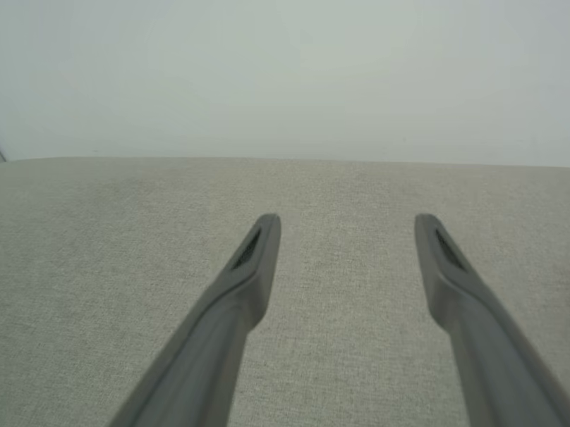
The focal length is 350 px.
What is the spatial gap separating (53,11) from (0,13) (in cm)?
12.8

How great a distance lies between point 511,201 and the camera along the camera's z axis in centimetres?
36.0

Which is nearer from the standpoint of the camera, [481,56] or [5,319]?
[5,319]

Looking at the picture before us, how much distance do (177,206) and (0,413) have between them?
0.777 ft

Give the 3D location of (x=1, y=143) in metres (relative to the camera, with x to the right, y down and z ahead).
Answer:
(-0.688, -0.172, 0.938)

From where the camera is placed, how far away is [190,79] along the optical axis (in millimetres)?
676

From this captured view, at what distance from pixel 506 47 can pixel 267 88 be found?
1.332 feet

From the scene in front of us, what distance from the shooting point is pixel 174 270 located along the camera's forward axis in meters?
0.342

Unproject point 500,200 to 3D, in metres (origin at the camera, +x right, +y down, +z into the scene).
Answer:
(0.248, -0.015, 0.365)

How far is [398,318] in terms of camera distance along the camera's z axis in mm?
259

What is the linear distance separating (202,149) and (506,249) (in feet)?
2.028

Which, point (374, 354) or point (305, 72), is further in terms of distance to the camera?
point (305, 72)

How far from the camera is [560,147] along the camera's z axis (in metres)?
0.540

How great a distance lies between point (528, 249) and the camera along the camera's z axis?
294 millimetres

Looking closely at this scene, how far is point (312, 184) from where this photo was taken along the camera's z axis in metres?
0.444

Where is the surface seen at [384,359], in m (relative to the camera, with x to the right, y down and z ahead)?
(0.069, 0.103, 0.238)

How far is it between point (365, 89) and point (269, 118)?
0.191 m

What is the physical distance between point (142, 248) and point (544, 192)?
0.456 meters

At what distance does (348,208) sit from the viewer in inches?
15.19

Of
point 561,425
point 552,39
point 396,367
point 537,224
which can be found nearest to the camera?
point 561,425

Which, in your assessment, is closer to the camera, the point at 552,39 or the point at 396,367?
the point at 396,367

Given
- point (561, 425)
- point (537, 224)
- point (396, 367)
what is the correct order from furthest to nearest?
point (537, 224) > point (396, 367) > point (561, 425)

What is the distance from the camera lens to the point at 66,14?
2.212 ft
